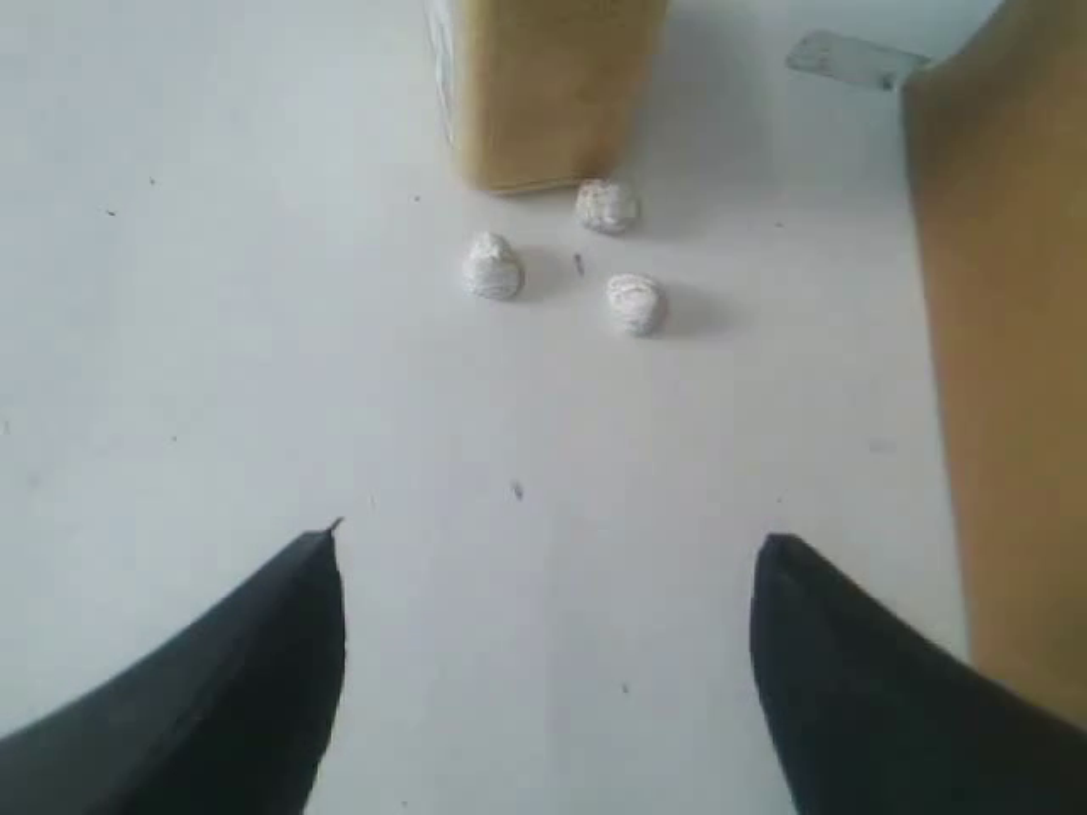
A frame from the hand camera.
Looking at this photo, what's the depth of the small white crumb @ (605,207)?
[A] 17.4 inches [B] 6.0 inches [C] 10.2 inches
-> C
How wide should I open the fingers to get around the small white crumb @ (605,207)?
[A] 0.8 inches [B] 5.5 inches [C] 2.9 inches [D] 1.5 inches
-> A
